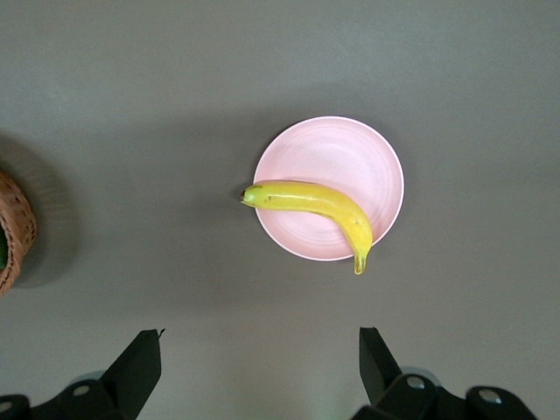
<question>What's the camera's distance to the surface at (37, 159) (cm)? A rough figure will do.</question>
<answer>47 centimetres</answer>
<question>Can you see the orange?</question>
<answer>no</answer>
